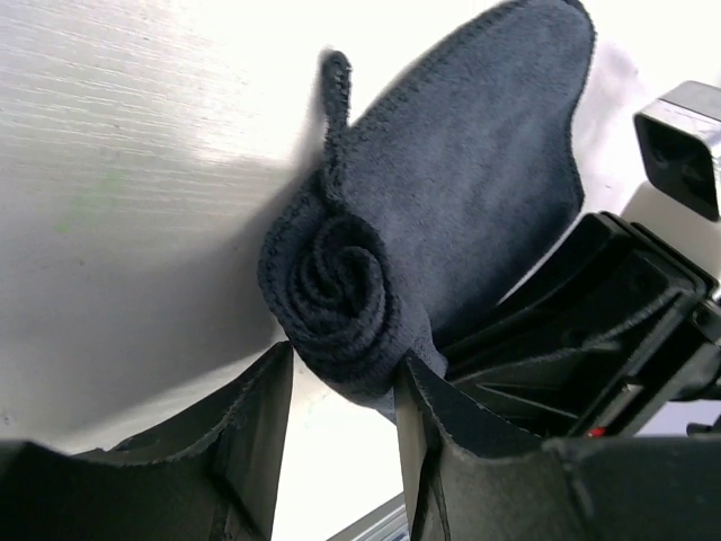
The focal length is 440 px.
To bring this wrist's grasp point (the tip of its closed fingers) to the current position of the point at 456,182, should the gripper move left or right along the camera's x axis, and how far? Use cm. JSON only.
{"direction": "right", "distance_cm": 4.1}

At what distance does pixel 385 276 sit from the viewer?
132 mm

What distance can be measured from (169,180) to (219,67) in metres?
0.027

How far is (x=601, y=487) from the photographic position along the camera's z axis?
0.103ft

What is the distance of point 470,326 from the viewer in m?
0.223

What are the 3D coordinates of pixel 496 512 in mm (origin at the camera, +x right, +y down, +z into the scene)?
(14, 27, 48)

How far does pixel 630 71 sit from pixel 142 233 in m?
0.242

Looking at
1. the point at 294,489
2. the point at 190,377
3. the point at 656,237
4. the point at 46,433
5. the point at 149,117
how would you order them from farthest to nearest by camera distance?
the point at 294,489 > the point at 656,237 > the point at 190,377 > the point at 46,433 > the point at 149,117

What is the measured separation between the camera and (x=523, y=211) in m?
0.205

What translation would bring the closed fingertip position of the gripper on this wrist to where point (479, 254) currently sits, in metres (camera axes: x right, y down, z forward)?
(0.059, -0.033, 0.050)

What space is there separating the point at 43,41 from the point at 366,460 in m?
0.254

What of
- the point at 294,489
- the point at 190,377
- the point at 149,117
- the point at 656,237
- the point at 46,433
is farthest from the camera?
the point at 294,489

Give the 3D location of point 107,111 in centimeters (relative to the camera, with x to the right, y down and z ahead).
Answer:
(-5.0, -3.2, 8.4)

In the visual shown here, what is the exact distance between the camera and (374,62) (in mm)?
119

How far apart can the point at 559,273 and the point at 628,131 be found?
13.2 cm

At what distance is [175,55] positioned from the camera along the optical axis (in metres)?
0.087

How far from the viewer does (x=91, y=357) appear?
110 millimetres

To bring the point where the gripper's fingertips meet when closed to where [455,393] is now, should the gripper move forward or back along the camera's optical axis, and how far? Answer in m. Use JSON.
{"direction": "back", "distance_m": 0.051}

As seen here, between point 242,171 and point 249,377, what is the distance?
2.02 inches

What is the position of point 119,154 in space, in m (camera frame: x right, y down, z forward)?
(-0.051, -0.025, 0.090)

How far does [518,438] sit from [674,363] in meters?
0.143

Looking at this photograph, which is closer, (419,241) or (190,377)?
(190,377)

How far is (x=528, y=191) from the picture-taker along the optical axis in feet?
0.656

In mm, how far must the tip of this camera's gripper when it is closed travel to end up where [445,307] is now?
70

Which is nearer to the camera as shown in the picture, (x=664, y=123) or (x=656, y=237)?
(x=664, y=123)

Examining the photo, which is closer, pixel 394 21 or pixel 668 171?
pixel 394 21

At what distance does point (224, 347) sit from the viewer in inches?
5.45
